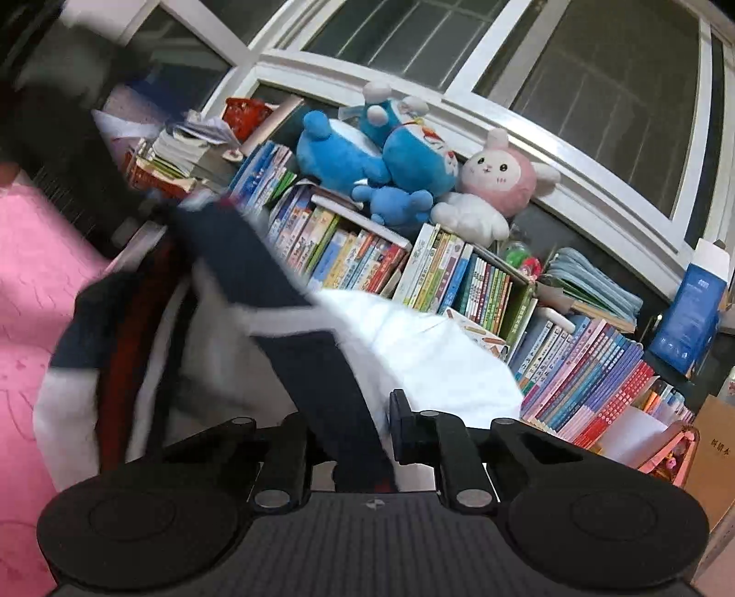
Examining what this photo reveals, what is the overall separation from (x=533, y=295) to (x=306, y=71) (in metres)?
0.81

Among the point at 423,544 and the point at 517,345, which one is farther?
the point at 517,345

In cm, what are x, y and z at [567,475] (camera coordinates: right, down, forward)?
(4.1, 3.3, 5.9)

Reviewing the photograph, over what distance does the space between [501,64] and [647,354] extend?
727mm

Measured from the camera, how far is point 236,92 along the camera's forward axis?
0.80 m

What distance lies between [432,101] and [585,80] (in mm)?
470

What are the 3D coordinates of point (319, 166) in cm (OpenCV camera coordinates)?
(-9.9, -27.7, 58.0)

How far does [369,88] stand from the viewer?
527mm

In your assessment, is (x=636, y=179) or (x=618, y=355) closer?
(x=618, y=355)

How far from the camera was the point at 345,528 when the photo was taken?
50 millimetres

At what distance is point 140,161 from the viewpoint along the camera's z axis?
1.756 feet

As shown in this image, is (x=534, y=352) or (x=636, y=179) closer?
(x=534, y=352)

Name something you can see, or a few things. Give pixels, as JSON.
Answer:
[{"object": "pink bed cover", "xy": [33, 284]}]

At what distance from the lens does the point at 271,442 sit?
0.261ft

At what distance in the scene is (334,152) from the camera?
566 mm

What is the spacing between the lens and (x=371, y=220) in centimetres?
58.1

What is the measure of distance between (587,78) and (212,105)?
1055 mm

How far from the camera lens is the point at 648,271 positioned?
59.8cm
